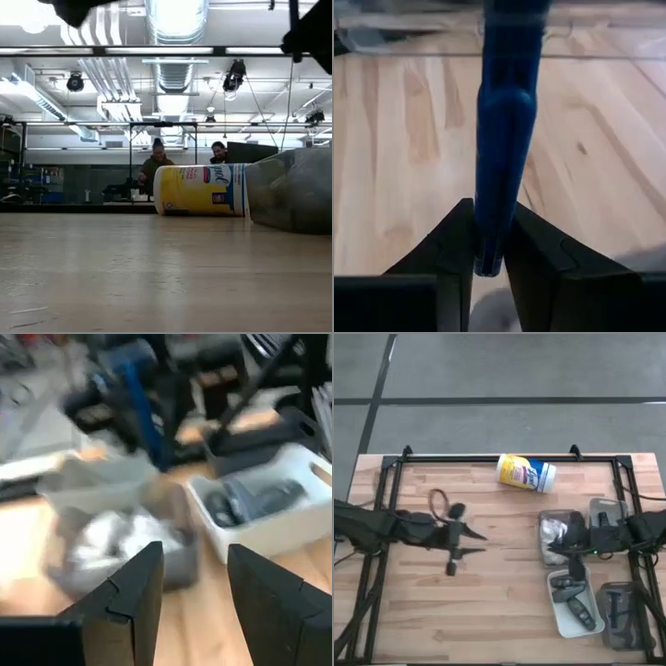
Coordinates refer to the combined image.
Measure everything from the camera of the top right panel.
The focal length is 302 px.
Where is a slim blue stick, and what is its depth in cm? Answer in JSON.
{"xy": [501, 119], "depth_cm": 6.1}
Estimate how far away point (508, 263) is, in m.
0.09
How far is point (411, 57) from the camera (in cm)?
54.9
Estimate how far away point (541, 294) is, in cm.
6.7
